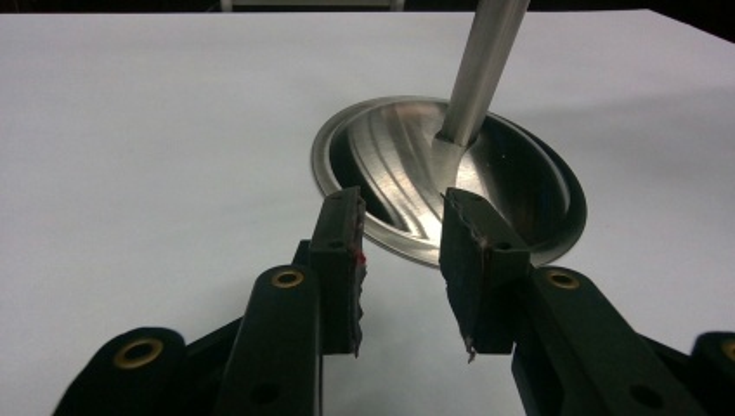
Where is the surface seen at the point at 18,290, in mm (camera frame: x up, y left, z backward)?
(-27, 117, -126)

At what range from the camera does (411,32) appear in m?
0.361

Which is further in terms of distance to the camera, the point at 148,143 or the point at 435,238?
the point at 148,143

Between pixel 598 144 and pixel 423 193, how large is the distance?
0.486 ft

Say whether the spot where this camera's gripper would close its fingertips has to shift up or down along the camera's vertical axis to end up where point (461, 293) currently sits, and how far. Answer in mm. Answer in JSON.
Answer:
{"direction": "down", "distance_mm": 18}

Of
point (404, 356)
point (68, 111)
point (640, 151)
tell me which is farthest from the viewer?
point (640, 151)

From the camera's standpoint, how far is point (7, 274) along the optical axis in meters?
0.129

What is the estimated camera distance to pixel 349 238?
79mm

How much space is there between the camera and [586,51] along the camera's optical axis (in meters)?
0.388

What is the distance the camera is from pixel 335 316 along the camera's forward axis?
77 mm

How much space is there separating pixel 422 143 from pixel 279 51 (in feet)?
0.507

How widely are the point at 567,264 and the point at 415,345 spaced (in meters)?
0.084

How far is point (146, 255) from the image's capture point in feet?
0.466

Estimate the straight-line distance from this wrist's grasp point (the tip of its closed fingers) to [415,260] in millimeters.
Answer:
49

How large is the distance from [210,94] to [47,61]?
108mm

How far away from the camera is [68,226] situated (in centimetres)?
14.7

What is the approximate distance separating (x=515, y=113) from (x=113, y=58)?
27.8cm

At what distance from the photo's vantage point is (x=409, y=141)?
208 mm

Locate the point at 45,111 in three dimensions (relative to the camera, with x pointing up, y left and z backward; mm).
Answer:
(52, 171, -199)

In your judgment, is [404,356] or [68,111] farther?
[68,111]

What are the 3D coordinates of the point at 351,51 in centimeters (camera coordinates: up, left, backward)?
(12.9, 1.4, -30.8)

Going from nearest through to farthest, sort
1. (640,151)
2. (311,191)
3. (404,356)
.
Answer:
(404,356)
(311,191)
(640,151)

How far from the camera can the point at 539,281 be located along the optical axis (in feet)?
0.228

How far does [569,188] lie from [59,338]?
0.735ft

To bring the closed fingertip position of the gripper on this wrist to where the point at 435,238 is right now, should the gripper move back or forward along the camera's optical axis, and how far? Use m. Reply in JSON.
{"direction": "forward", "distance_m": 0.050}

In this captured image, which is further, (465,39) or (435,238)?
(465,39)

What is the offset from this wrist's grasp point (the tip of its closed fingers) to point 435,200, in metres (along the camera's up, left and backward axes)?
(0.006, -0.022, -0.065)
